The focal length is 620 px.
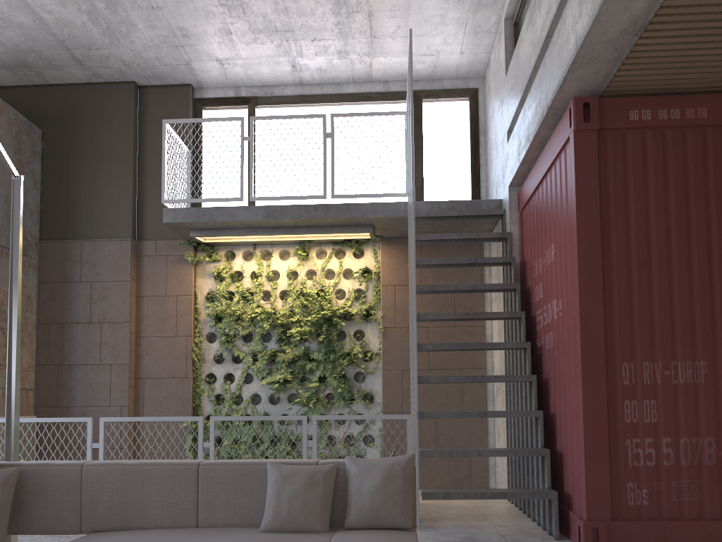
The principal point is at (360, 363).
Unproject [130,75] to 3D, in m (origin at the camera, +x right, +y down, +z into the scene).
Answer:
(-2.82, -3.51, 7.54)

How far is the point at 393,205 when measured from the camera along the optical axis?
21.6 feet

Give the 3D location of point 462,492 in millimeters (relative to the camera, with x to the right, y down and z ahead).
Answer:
(741, 936, 4525)

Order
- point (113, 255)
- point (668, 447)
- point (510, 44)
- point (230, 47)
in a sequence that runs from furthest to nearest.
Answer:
point (113, 255)
point (230, 47)
point (510, 44)
point (668, 447)

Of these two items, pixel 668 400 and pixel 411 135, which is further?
pixel 411 135

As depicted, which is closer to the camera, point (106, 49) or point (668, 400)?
point (668, 400)

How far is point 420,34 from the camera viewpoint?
22.2ft

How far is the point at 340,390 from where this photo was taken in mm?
7283

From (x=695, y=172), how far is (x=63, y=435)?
22.9 feet

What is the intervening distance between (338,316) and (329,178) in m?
1.75

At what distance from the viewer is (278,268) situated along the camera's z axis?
7635 millimetres

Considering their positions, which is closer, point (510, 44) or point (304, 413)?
point (510, 44)

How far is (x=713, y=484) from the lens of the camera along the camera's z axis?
4.09 metres

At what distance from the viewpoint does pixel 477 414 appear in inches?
194

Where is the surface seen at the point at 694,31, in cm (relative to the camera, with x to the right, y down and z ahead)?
(196, -195, 363)

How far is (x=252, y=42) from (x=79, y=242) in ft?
10.2

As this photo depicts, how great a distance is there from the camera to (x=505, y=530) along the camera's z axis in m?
4.84

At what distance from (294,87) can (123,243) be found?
9.43 ft

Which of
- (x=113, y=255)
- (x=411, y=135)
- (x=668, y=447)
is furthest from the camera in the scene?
(x=113, y=255)

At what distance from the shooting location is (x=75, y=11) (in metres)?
6.31

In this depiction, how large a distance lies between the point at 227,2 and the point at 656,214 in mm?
4681

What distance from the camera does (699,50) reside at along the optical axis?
12.6 feet

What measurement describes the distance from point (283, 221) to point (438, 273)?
1925 millimetres
